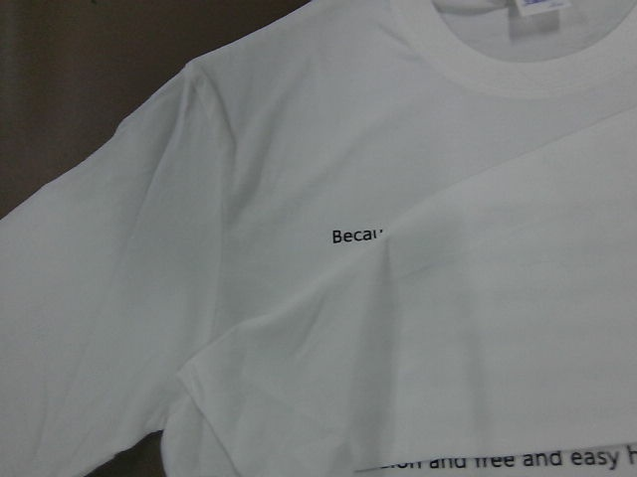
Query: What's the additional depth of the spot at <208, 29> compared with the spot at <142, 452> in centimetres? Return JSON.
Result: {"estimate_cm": 5.6}
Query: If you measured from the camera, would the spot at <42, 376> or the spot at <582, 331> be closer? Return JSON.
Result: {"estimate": "spot at <582, 331>"}
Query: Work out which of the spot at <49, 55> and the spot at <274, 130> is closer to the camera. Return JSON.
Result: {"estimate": "spot at <274, 130>"}
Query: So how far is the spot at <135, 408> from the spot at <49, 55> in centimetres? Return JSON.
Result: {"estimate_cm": 29.1}
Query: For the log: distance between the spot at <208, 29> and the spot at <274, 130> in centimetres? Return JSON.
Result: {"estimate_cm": 10.4}
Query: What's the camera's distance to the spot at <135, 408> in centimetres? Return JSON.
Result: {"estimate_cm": 30.1}
